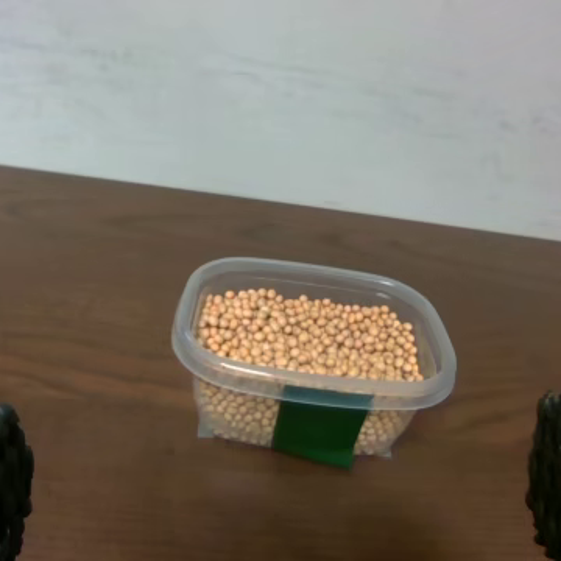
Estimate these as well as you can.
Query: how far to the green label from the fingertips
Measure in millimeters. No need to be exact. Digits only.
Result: 191
